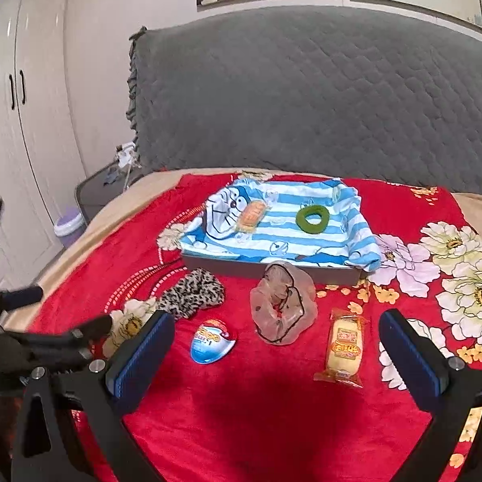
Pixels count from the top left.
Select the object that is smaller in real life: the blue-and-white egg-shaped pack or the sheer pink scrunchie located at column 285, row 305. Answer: blue-and-white egg-shaped pack
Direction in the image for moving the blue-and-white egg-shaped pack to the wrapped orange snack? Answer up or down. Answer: up
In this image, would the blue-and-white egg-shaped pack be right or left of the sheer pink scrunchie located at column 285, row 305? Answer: left
